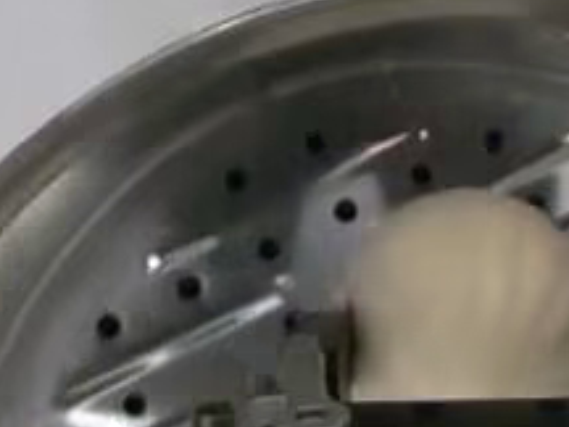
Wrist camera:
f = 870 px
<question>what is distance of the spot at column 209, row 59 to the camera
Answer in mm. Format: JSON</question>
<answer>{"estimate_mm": 199}</answer>
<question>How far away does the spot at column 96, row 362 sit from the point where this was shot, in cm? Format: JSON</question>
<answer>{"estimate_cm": 26.3}</answer>
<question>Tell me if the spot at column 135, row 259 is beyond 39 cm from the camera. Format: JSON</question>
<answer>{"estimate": false}</answer>
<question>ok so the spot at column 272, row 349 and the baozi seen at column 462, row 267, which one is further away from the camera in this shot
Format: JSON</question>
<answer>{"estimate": "spot at column 272, row 349"}</answer>
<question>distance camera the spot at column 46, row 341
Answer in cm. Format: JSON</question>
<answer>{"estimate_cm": 26.1}</answer>
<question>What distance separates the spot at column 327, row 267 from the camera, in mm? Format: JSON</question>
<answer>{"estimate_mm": 260}</answer>
